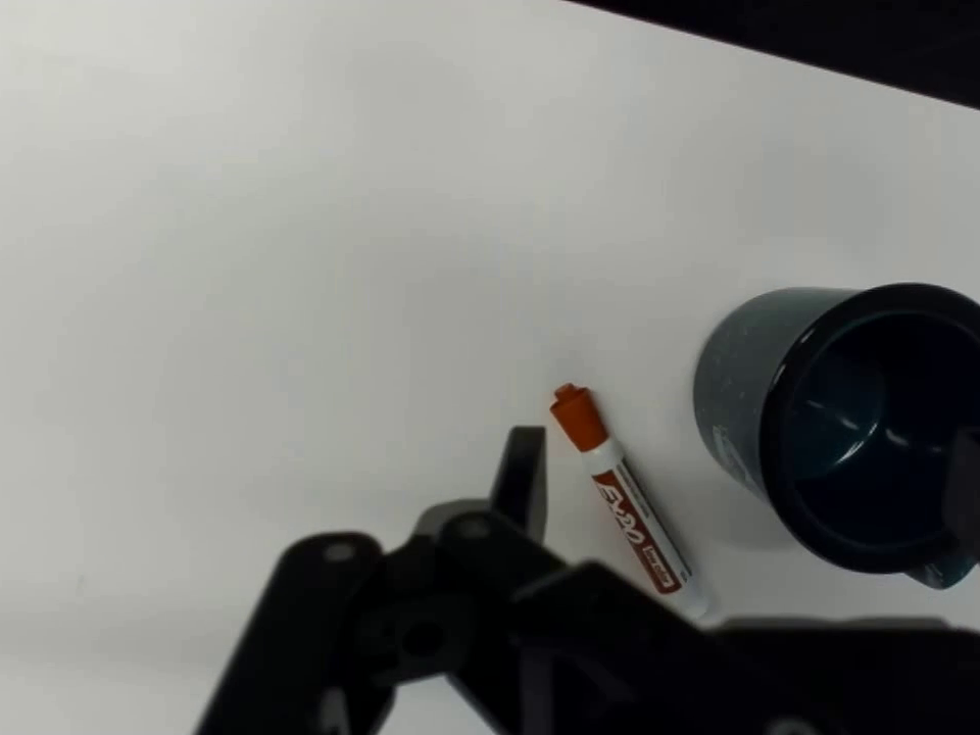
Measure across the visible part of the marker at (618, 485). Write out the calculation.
Physical size ≈ 12.4 cm
Opposite edges: (561, 387), (695, 616)
Size in pixels = √((695 - 561)² + (616 - 387)²) = 265 px
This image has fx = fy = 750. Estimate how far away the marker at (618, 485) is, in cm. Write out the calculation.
Distance = focal length × physical size / size in pixels = 750 × 12.4 / 265 = 35.1 cm
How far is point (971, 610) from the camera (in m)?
0.381
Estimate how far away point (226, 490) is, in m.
0.305
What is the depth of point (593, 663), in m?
0.083
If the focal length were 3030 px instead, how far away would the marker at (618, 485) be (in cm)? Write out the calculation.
Distance = focal length × physical size / size in pixels = 3030 × 12.4 / 265 = 141.8 cm
